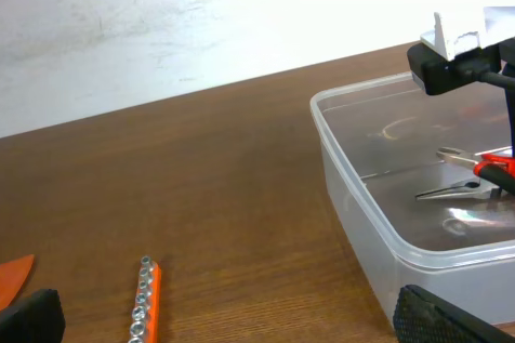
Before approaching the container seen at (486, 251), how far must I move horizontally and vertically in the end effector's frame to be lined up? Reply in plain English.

The gripper should go 120 millimetres right and 29 millimetres down.

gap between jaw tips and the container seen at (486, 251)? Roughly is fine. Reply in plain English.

About 138 millimetres from the container.

